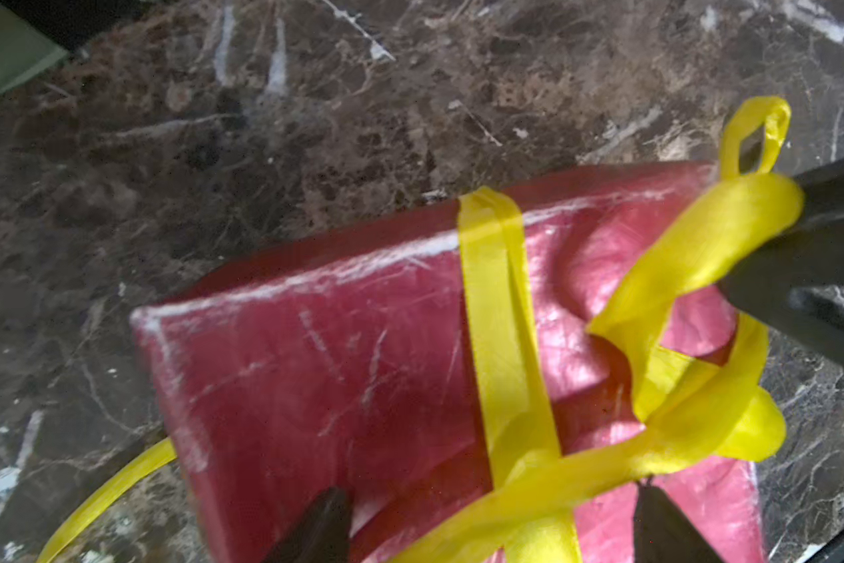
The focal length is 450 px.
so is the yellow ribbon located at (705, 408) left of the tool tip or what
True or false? False
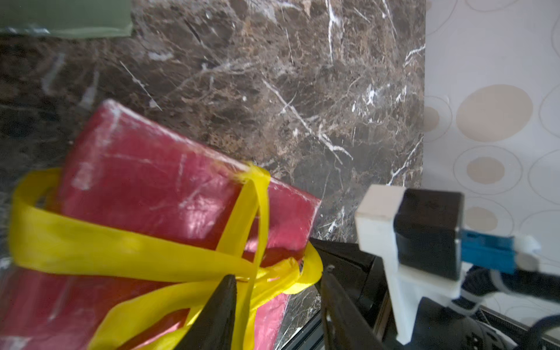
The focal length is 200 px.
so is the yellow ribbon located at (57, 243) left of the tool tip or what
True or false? True
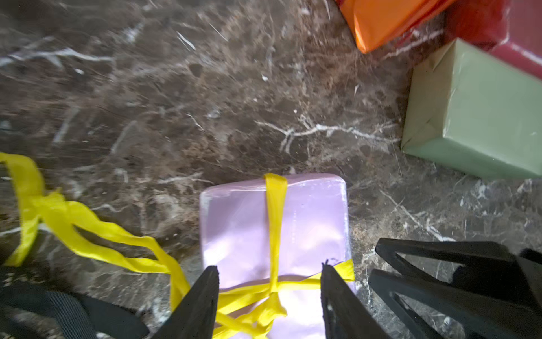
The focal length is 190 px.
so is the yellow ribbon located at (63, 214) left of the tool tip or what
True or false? True
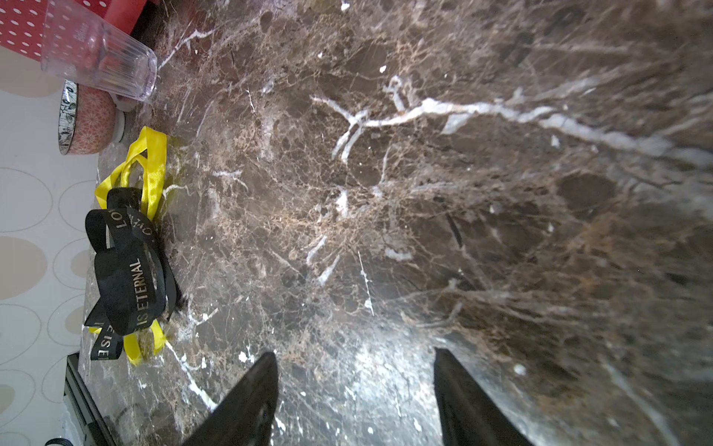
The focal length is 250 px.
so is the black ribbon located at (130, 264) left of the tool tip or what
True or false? True
